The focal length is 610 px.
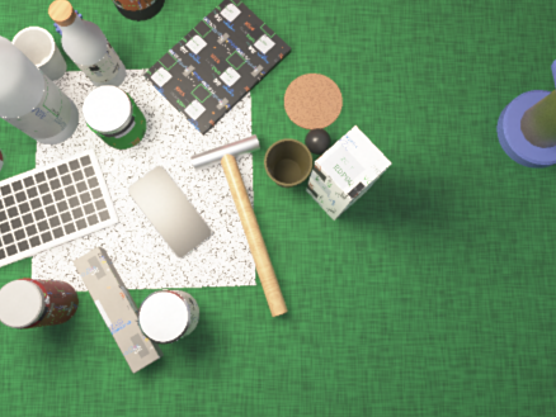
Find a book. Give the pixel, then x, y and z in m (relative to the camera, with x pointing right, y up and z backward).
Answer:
[217, 64], at (-0.099, 0.238, -0.991)

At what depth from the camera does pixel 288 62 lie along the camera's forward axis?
101.1cm

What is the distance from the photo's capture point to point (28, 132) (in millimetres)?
911

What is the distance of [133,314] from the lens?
0.912m

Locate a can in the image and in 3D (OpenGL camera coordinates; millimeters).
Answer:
(168, 316), at (-152, -149, -844)

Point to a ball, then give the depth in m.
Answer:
(317, 141), 0.950 m

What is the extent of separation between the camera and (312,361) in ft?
3.099

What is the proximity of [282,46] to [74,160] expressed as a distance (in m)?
0.386

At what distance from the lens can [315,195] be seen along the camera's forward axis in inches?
37.26

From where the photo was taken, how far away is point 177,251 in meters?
0.956

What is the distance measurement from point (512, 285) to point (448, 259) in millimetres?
107

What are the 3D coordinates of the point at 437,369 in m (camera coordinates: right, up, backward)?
(0.245, -0.248, -0.945)

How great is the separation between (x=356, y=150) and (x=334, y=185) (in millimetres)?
53

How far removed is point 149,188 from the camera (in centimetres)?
97.0

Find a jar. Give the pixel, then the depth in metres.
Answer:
[36,303], 0.801 metres

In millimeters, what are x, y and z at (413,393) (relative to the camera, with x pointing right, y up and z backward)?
(207, -283, -939)

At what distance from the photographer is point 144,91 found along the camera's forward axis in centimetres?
100.0
